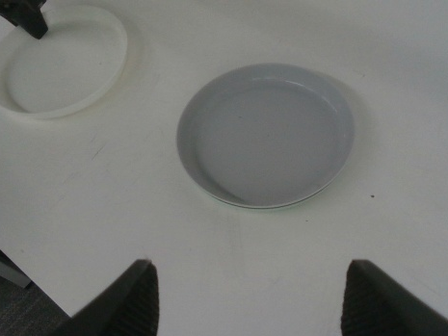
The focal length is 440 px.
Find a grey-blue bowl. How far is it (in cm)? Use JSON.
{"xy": [264, 134], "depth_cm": 47.0}
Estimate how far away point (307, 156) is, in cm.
44.9
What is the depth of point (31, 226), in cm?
45.6
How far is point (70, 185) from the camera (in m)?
0.475
